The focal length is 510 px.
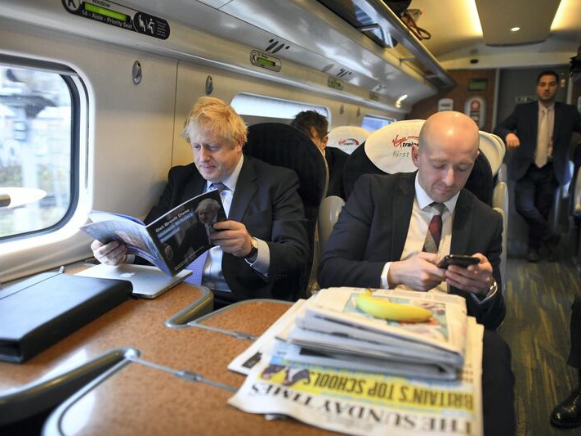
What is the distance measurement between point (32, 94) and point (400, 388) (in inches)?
80.5

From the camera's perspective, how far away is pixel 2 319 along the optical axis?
134 cm

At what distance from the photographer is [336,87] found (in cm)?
545

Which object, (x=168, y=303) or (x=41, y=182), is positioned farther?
(x=41, y=182)

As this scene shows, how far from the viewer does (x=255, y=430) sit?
975 mm

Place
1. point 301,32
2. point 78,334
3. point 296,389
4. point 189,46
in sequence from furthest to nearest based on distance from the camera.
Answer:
point 301,32, point 189,46, point 78,334, point 296,389

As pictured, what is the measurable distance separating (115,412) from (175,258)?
0.83 metres

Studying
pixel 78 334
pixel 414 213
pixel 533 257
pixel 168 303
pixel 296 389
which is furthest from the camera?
pixel 533 257

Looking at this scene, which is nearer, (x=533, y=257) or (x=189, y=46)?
(x=189, y=46)

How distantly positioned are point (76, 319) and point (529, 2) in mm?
5479

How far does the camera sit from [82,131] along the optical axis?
244 centimetres

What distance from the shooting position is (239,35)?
3150mm

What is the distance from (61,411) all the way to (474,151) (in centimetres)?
158

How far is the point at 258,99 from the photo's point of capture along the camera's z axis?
4402 mm

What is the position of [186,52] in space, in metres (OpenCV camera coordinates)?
(-0.57, -0.91, 2.78)

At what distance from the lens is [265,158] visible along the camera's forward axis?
2754 mm

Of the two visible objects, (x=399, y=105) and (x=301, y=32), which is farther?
(x=399, y=105)

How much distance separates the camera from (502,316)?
6.68 feet

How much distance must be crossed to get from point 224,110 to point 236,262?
28.7 inches

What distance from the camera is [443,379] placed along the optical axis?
1089mm

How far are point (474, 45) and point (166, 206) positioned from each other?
7.39 meters

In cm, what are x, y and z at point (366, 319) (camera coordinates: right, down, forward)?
(18, 23, 118)

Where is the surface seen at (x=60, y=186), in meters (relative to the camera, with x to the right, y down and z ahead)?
(-1.13, -0.16, 2.48)
